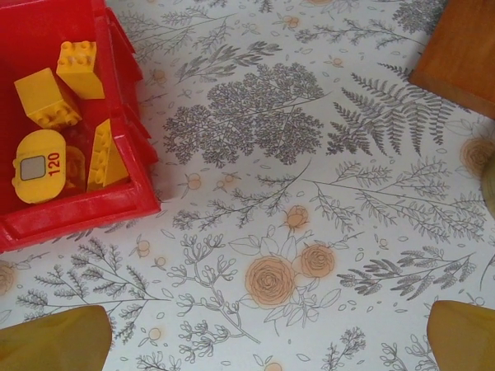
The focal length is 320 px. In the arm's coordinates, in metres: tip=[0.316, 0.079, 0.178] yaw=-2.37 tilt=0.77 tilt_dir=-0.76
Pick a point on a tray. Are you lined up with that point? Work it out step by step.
Tray: at (83, 207)
Where the gripper would land if lowered vertically: (276, 312)
Gap right in the picture: about -0.138 m
Gap up in the picture: about 0.076 m
Picture right, in the arm's axes = (cos(yaw), sin(yaw)) = (cos(-2.37), sin(-2.37)) = (-0.717, -0.697)
Picture up, in the arm's axes = (-sin(yaw), cos(yaw)) = (0.697, -0.717)
Move = gap right * picture right + gap up * picture up = -0.138 * (-0.717, -0.697) + 0.076 * (0.697, -0.717) = (0.152, 0.042) m
Goal = tip + move = (0.316, 0.079) + (0.152, 0.042) = (0.468, 0.121) m
Distance to move = sqrt(0.152^2 + 0.042^2) = 0.158 m
Lined up (within 0.02 m)? 0.158 >= 0.02, so no
